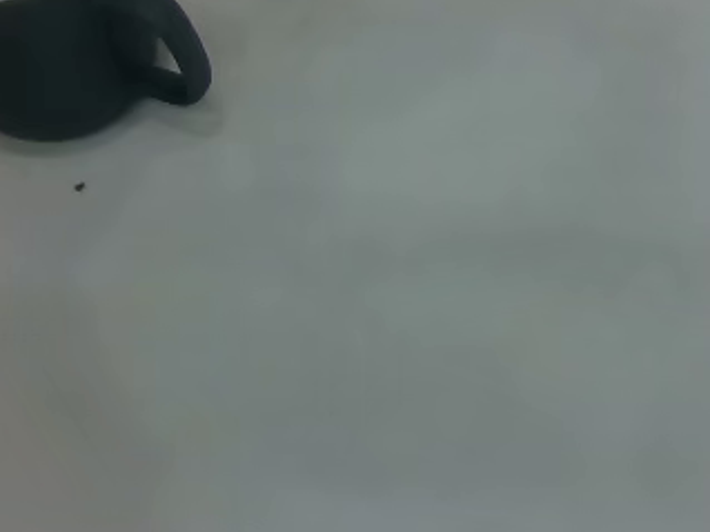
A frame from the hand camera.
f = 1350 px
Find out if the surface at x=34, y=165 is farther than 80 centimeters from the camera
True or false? false
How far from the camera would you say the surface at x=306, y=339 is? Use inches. It's roughly 19 inches from the lens.
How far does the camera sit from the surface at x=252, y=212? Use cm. 51 centimeters, roughly.
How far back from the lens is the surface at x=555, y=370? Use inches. 19 inches.
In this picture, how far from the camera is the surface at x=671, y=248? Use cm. 49 centimeters.
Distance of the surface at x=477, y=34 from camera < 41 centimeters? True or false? false
